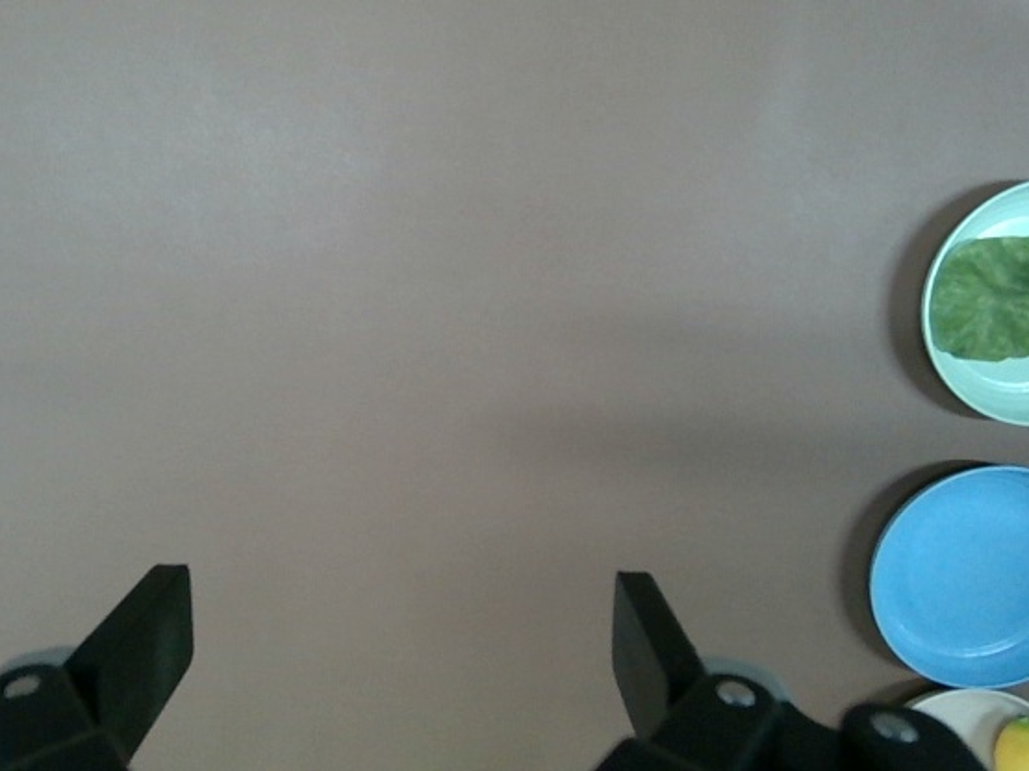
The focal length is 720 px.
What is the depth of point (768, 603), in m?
0.626
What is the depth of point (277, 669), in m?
0.638
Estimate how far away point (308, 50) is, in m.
0.566
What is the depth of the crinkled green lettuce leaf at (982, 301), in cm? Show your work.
True size ≈ 9.9 cm
Opposite edges: (982, 240), (982, 360)
Size in pixels = 360 - 240 = 120 px
Distance = focal length * true size / size in pixels = 720 * 9.9 / 120 = 59.4 cm
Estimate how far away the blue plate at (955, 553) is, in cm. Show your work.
True size ≈ 18.2 cm
Opposite edges: (952, 477), (952, 684)
Size in pixels = 684 - 477 = 207 px
Distance = focal length * true size / size in pixels = 720 * 18.2 / 207 = 63.3 cm
